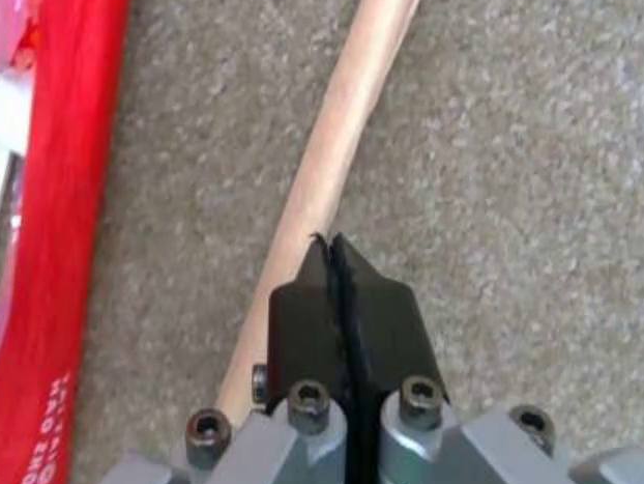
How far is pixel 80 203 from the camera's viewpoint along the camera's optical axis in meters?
0.148

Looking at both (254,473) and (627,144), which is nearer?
(254,473)

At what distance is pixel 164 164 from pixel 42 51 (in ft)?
0.161

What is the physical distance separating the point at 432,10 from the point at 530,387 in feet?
0.336

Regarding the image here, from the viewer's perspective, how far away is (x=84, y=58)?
0.462 ft

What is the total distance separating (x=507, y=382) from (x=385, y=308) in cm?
8.5

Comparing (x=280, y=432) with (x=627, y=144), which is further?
(x=627, y=144)

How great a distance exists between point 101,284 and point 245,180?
0.058 metres

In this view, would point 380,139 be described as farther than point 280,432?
Yes

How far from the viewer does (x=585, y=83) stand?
6.86 inches

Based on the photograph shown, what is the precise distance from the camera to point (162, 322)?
174 mm

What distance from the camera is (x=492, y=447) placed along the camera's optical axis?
0.079m

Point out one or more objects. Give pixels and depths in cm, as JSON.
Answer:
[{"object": "red wrapper", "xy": [42, 243], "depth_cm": 13.8}, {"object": "wooden stick", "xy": [338, 134], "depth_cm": 15.7}]

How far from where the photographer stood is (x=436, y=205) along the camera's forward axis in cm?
17.5

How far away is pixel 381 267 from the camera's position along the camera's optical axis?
17.6 cm

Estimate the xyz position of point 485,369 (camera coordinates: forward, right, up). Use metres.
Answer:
(0.179, 0.057, -0.034)

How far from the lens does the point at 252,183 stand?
17.2 centimetres

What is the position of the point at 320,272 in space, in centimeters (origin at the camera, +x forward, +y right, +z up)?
(13.3, -0.1, -0.6)
